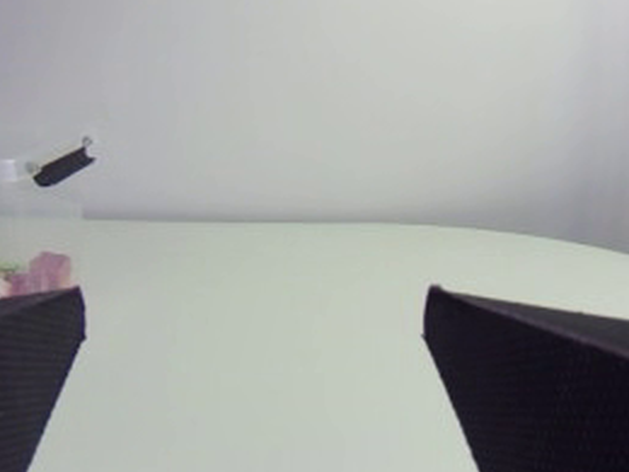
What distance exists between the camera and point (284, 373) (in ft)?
1.446

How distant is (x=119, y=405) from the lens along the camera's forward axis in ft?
1.253

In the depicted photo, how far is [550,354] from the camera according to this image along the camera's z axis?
6.8 cm

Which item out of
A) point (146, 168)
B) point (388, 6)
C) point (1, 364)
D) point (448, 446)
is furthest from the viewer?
point (146, 168)

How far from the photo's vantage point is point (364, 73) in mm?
762

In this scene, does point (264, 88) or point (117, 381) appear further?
point (264, 88)

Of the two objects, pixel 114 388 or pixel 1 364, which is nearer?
pixel 1 364

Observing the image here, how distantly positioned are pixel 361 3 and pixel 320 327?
0.467 m

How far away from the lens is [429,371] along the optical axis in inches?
17.45

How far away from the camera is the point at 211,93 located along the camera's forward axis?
0.756 metres

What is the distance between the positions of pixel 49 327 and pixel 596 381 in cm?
8.2

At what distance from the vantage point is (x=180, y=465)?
12.88 inches

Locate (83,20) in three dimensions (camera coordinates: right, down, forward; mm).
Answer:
(-335, -309, 705)

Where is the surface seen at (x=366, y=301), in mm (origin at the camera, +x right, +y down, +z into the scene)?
(54, 68, 568)

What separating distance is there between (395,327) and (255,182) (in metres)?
0.372

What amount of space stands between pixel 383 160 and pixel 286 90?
0.176 metres

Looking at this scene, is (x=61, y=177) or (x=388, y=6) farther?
(x=388, y=6)

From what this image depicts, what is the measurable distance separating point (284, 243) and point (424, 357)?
1.016 feet

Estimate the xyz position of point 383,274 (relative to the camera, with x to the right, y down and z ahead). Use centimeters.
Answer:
(8.0, 4.5, 63.4)

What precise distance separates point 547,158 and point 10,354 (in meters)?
0.869

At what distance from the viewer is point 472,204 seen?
33.06 inches

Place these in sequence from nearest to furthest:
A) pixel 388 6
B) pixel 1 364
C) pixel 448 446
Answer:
pixel 1 364, pixel 448 446, pixel 388 6

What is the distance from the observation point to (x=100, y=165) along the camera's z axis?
2.568 ft
